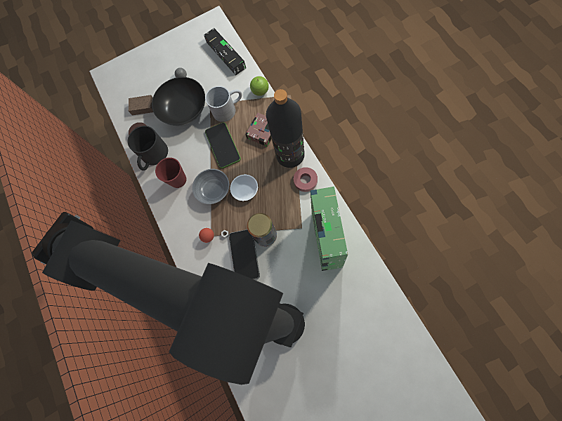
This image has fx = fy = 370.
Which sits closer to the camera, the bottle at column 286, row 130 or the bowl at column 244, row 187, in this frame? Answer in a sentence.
The bottle is closest.
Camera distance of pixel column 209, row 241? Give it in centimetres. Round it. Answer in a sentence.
The depth is 107 cm.
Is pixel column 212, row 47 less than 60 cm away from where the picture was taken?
no
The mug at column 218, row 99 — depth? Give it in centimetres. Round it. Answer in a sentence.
I'd say 121 cm.
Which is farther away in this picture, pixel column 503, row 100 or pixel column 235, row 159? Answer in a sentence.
The more distant is pixel column 503, row 100.
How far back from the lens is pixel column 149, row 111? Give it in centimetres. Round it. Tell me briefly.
About 124 cm from the camera.
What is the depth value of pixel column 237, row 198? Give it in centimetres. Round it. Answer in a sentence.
It's 110 cm away.
